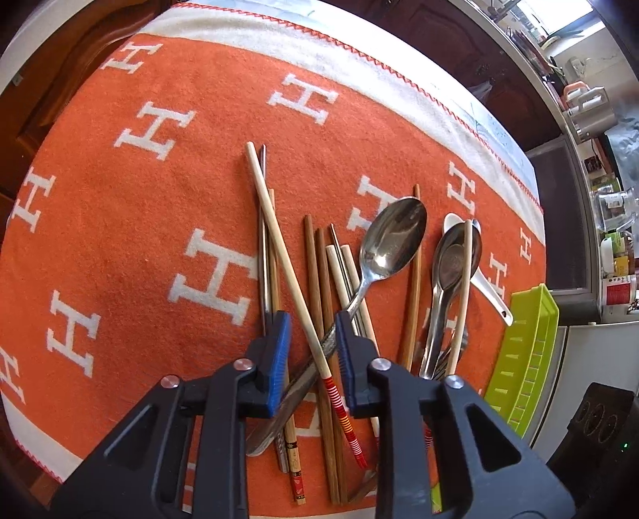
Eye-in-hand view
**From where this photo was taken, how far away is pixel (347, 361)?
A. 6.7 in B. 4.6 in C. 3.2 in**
C

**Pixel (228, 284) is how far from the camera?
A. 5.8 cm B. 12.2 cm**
B

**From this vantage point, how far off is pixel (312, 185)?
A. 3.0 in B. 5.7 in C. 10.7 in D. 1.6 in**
B

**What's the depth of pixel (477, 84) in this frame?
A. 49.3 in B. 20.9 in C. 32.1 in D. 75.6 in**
B

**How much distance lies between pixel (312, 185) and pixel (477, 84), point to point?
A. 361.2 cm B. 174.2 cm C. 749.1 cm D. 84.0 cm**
D

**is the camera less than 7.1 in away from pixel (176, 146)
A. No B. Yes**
B

